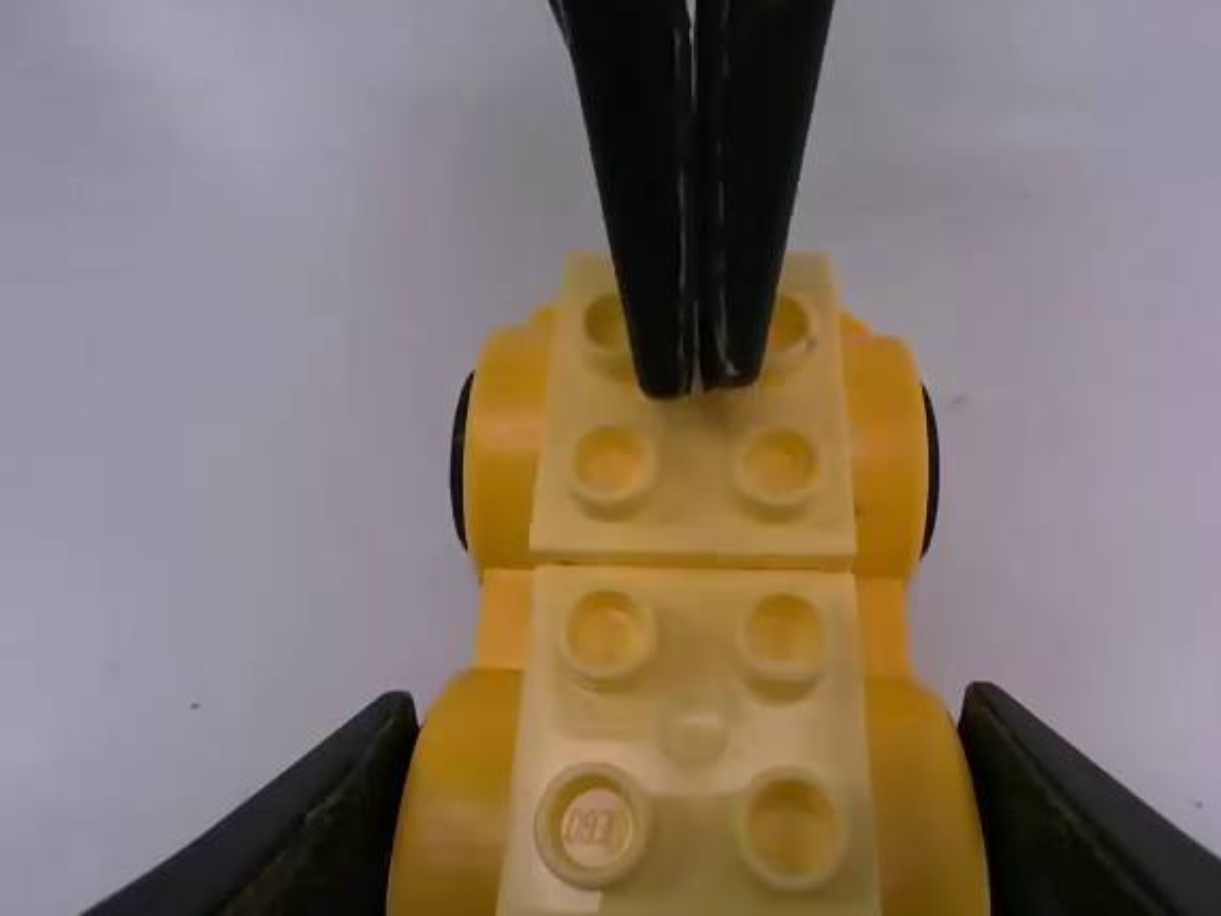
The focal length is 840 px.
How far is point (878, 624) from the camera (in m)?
0.093
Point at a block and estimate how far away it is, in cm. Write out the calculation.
Location: (690, 767)
Opposite edges: (517, 749), (865, 749)
Span in pixels = 865 - 517 = 348 px
True span ~ 3.0 cm
Distance from the camera = focal length * true span / span in pixels = 840 * 3.0 / 348 = 7.2 cm
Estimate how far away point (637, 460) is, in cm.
8.4
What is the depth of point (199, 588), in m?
0.120
